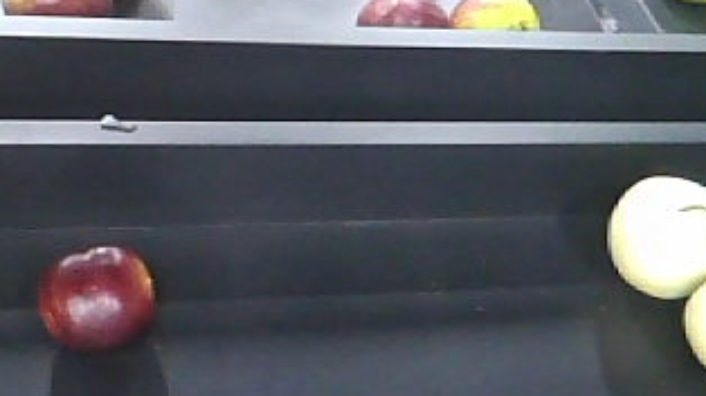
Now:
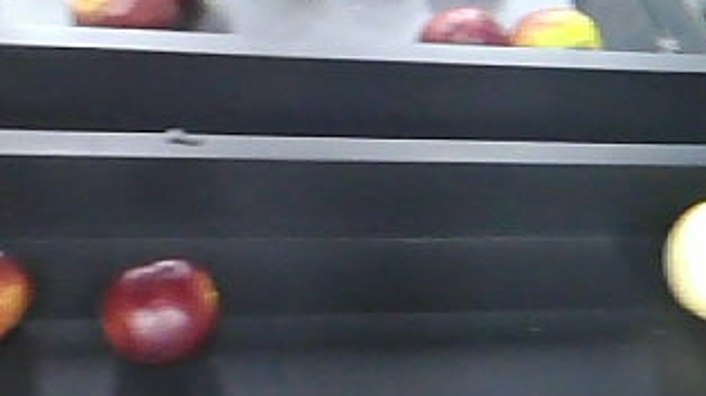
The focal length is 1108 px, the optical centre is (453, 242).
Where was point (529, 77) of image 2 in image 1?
[470, 58]
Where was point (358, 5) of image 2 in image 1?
out of view
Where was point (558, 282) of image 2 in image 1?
[502, 261]
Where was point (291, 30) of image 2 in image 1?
[230, 16]
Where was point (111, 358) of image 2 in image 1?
[47, 347]
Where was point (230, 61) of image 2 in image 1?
[165, 47]
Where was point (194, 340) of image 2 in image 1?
[132, 327]
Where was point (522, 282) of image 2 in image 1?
[466, 262]
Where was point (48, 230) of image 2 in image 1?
out of view
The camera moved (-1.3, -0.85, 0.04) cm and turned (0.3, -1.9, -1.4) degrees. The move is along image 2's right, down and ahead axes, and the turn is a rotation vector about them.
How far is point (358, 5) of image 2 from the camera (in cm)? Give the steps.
Same point in image 1: out of view, so can't triangulate
Depth by eye ≈ 97.1 cm
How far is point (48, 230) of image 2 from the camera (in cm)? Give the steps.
Same point in image 1: out of view, so can't triangulate
Depth by eye ≈ 69.8 cm
